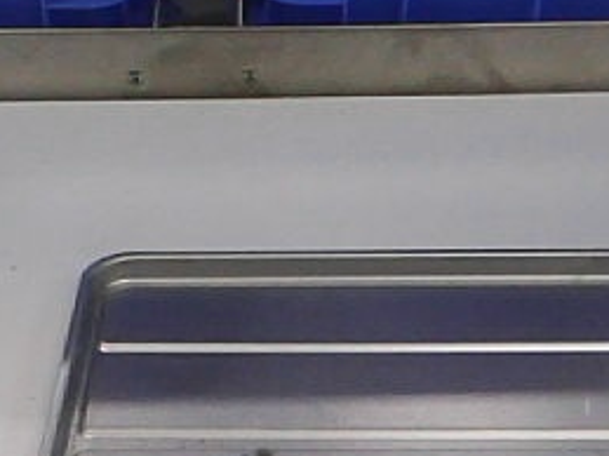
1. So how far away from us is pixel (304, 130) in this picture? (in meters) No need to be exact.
0.52 meters.
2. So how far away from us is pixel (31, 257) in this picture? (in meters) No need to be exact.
0.44 meters.
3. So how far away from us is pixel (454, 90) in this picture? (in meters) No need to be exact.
0.55 meters.
